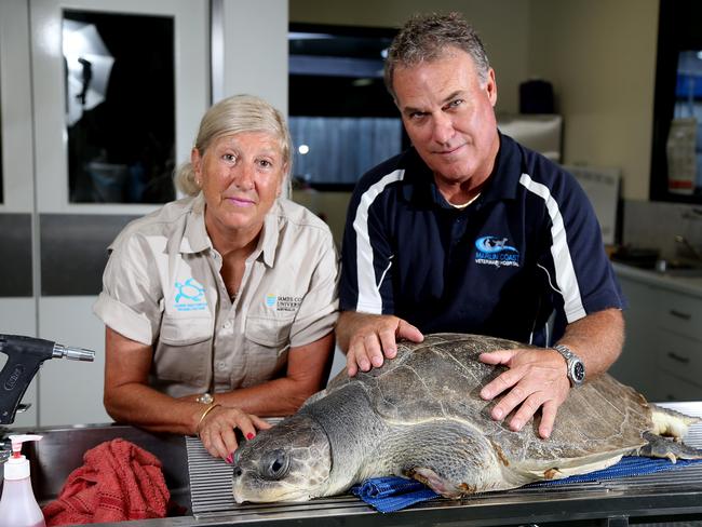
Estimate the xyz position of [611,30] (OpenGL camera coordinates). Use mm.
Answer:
(1727, 1541, -4840)

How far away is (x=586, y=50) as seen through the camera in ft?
16.8

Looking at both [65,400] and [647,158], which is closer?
[65,400]

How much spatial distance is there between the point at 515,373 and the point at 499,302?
459 millimetres

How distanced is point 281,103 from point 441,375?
87.2 inches

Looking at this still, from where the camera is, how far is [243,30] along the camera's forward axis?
3191 mm

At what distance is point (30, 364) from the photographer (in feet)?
3.74

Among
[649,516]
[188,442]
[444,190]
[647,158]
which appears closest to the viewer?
[649,516]

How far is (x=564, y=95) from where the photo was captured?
543cm

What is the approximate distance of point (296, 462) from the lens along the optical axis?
1115 mm

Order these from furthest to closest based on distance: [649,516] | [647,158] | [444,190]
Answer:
[647,158], [444,190], [649,516]

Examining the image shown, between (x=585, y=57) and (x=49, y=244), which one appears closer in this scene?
(x=49, y=244)

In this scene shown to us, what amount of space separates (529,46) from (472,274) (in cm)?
466

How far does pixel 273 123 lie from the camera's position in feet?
5.58

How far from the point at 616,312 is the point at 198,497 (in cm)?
95

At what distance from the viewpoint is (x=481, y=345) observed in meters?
1.36

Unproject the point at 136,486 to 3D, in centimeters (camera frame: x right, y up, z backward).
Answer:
(-37, -39, -127)

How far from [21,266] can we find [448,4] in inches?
149

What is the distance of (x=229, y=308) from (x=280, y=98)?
1.70m

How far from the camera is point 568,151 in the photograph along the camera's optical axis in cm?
545

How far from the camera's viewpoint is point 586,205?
162 cm

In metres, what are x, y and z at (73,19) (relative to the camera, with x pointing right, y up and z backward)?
(-1.19, 1.04, -3.13)

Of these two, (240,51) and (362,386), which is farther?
(240,51)
